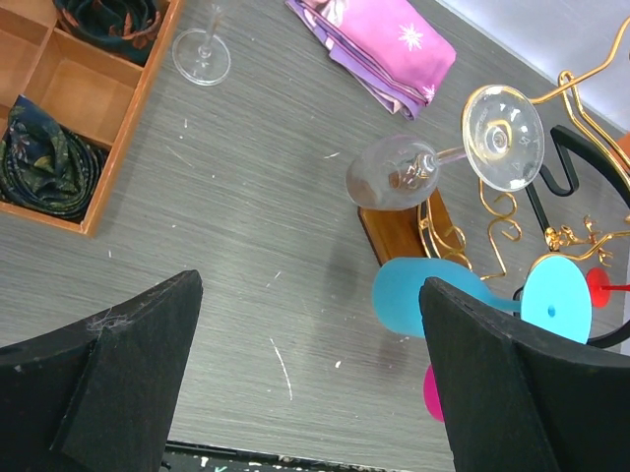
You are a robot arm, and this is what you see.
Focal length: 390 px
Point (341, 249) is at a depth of 50 cm.
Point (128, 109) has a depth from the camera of 37 cm.
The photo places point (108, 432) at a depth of 8 cm.
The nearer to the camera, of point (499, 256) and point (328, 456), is point (328, 456).
